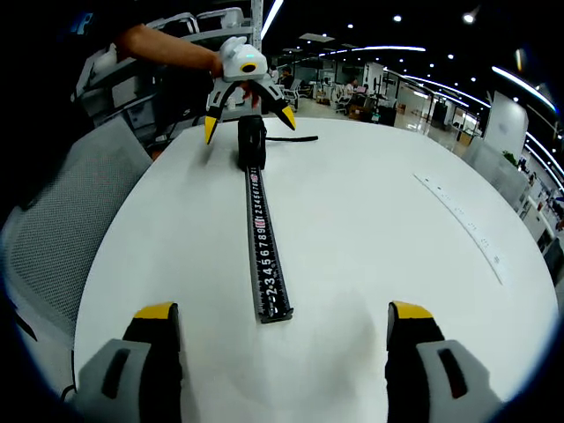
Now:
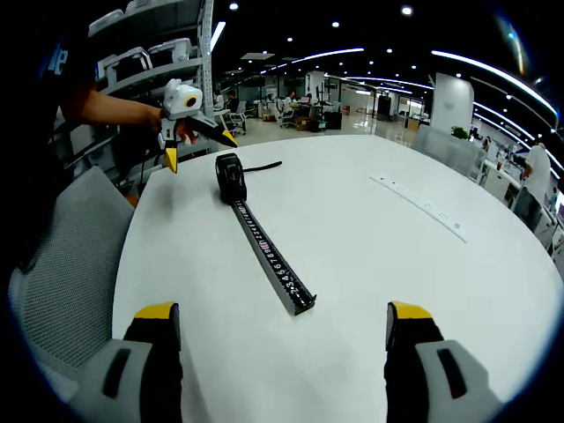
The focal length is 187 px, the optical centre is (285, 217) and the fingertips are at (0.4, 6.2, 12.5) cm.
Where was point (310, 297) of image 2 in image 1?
[287, 307]
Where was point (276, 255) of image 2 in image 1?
[269, 238]
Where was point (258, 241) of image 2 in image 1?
[255, 216]
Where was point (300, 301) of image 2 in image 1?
[272, 309]
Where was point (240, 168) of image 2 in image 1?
[261, 132]
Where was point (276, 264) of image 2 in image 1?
[263, 250]
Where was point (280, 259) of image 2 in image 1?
[272, 245]
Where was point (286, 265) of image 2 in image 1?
[275, 255]
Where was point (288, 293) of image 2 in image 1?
[261, 294]
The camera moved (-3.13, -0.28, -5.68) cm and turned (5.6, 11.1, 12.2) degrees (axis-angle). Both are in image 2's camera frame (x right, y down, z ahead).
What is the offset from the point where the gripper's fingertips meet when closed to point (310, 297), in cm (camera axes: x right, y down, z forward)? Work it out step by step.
Same point in image 1: (287, 307)
Lens distortion: small
Corrected for the turn = (287, 307) rotated by (-5.6, -11.1, -12.2) degrees = (272, 333)
Disparity in x = 272 − 310 = -38 px
Pixels from centre = 272 − 285 = -13 px
Depth = (focal length × move right − pixels from centre × move ahead) / disparity = (187 × (-3.13) − (-13) × (-5.68)) / (-38) = (-585.31 − 73.84) / (-38) = -659.15 / (-38) = 17.3 cm
Right of the camera ≈ 2.5 cm
Down from the camera ≈ 7.9 cm
From the fingertips = (right, down, depth) − fingertips = (2.5, 7.9, 17.3) − (0.4, 6.2, 12.5) = (2.1, 1.7, 4.8) cm
Between the fingers? no
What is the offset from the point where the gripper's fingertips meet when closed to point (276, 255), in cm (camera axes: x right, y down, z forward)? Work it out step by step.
Same point in image 1: (269, 238)
Lens distortion: small
Corrected for the turn = (269, 238) rotated by (-5.6, -11.1, -12.2) degrees = (238, 265)
Disparity in x = 238 − 276 = -38 px
Pixels from centre = 238 − 285 = -47 px
Depth = (focal length × move right − pixels from centre × move ahead) / disparity = (187 × (-3.13) − (-47) × (-5.68)) / (-38) = (-585.31 − 266.96) / (-38) = -852.27 / (-38) = 22.4 cm
Right of the camera = (x − centre x) × depth / focal length = (276 − 285) × 22.4 / 187 = -1.1 cm
Down from the camera = (y − centre y) × depth / focal length = (255 − 217) × 22.4 / 187 = 4.6 cm
From the fingertips = (right, down, depth) − fingertips = (-1.1, 4.6, 22.4) − (0.4, 6.2, 12.5) = (-1.5, -1.6, 9.9) cm
Between the fingers? no
